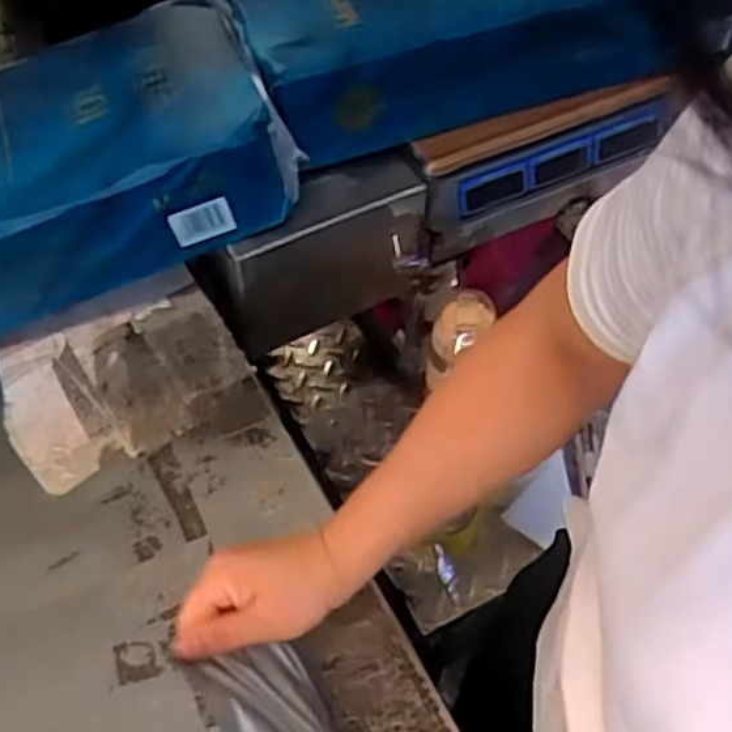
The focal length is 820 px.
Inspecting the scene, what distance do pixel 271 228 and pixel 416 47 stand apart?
206 mm

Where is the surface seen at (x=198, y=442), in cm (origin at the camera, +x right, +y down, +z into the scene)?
(-14.2, 6.4, 68.5)

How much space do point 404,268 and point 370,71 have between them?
0.209 meters

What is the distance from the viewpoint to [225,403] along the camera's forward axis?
71.1 cm

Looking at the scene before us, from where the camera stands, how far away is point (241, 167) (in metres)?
0.682

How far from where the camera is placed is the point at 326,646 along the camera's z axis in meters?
0.589

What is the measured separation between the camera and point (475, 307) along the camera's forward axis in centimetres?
86.0

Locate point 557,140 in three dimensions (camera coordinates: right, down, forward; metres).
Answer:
(0.194, -0.229, 0.837)

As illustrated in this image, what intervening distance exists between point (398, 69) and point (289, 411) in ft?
1.538

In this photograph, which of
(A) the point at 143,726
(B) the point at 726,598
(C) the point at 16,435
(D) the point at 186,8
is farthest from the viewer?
(D) the point at 186,8

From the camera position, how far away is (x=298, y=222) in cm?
74.3

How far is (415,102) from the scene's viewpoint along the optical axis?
0.774 m

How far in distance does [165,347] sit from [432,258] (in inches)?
11.58

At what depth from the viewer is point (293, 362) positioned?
1.085m

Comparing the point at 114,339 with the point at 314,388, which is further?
the point at 314,388

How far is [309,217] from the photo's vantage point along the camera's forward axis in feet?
2.451

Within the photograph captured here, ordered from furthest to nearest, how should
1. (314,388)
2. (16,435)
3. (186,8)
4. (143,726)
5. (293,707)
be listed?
1. (314,388)
2. (186,8)
3. (16,435)
4. (143,726)
5. (293,707)

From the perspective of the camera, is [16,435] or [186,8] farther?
[186,8]

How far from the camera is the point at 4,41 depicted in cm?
96.2

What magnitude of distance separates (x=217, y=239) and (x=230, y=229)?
0.052 ft

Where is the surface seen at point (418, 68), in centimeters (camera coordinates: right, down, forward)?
(4.8, -27.2, 74.5)

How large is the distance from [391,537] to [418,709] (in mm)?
159

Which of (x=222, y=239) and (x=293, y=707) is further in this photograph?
(x=222, y=239)
